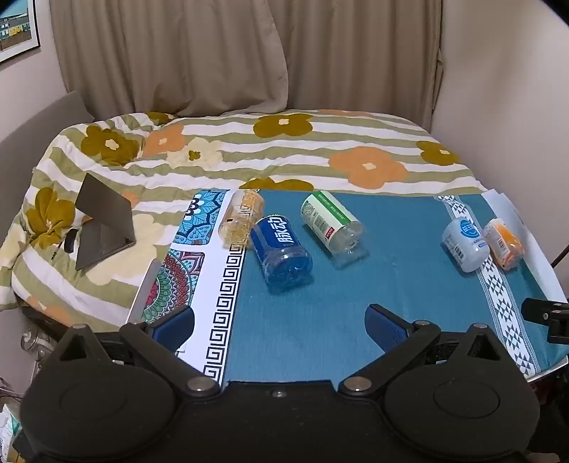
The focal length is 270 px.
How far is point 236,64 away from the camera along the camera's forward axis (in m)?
1.121

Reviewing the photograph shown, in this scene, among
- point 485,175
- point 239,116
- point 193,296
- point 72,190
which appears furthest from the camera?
point 239,116

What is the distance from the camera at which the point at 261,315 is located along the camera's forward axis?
338 millimetres

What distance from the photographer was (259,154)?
982mm

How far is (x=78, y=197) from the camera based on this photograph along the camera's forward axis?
22.12 inches

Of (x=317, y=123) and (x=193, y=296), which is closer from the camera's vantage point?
(x=193, y=296)

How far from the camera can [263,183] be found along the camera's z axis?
2.796 feet

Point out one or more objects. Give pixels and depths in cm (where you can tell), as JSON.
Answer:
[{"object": "green-labelled clear cup", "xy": [333, 223]}, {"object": "blue cup", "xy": [281, 251], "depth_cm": 33.0}, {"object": "yellow-tinted clear cup", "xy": [242, 219]}, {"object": "teal cloth", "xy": [338, 303], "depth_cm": 34.5}, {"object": "flowered striped quilt", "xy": [285, 150], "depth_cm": 97.8}, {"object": "folded stand", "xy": [103, 221], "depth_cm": 61.6}]

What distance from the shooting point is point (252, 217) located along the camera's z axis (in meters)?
0.390

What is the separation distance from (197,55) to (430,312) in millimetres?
1473

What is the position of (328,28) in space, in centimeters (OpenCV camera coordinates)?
(25.6, -113.9, 101.6)

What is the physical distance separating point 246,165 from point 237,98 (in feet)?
2.075

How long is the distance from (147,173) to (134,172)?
0.246 ft

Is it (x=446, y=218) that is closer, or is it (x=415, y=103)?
(x=446, y=218)

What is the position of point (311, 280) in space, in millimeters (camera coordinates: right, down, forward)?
(45, 47, 371)

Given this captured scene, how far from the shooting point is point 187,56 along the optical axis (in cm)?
108.6

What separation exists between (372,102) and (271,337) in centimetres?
150.6

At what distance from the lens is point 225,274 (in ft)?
1.258
